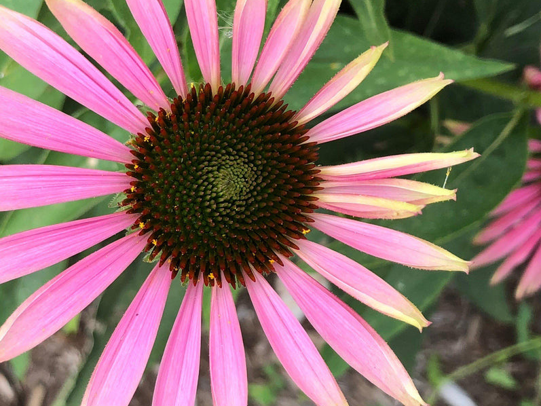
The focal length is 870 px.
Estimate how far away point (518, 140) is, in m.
0.16
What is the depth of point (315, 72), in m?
0.15
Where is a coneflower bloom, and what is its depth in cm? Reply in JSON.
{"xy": [190, 199], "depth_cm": 14.6}
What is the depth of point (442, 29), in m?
0.21
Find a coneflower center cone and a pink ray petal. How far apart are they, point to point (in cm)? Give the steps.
Coneflower center cone: pixel (222, 184), depth ≈ 14.5 cm
Pink ray petal: pixel (174, 394), depth ≈ 14.2 cm
Gap across the image ≈ 3.5 cm
Depth gap = 14.5 − 14.2 = 0.3 cm
Straight-line distance = √(gap across the image² + depth gap²) = √(3.5² + 0.3²) = 3.5 cm
